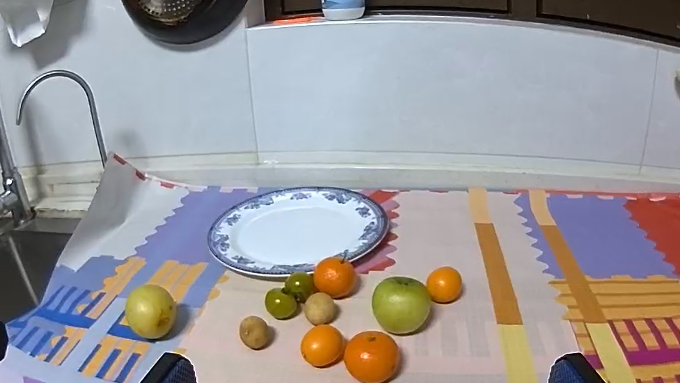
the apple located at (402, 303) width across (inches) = 1.9
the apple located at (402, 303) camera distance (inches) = 13.4
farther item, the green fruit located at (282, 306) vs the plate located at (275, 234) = plate
